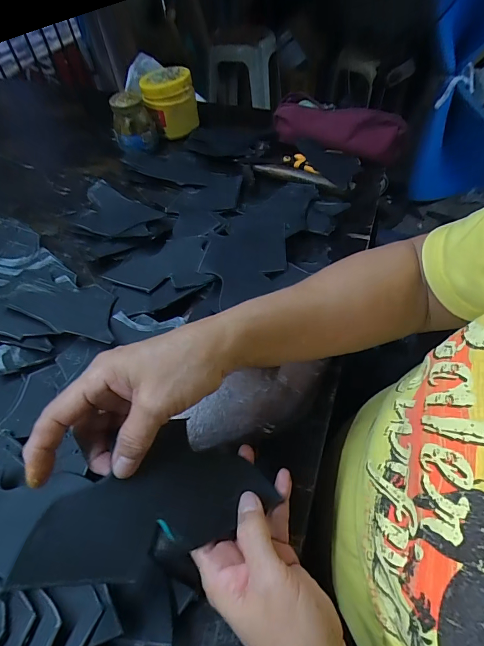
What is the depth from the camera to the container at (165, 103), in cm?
71.4
